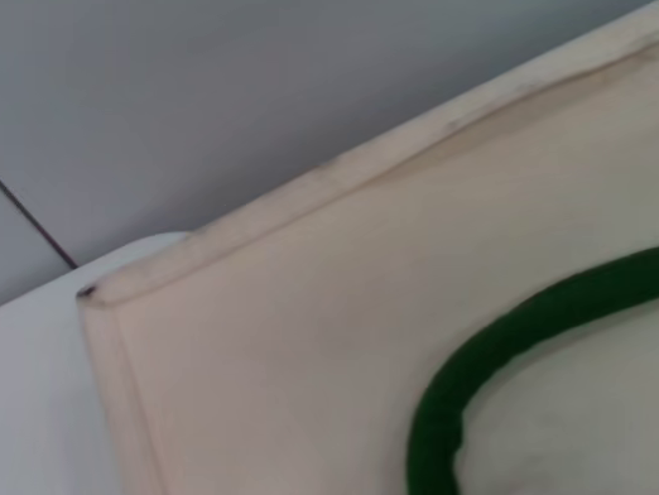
How much distance lies between pixel (47,149) and pixel (198,96), point to point (inches)?
2.6
Please report the distance between the lens and pixel (460,11). [inches]
13.4
Guess how far pixel (500,41) is from the lens. [inches]
14.1
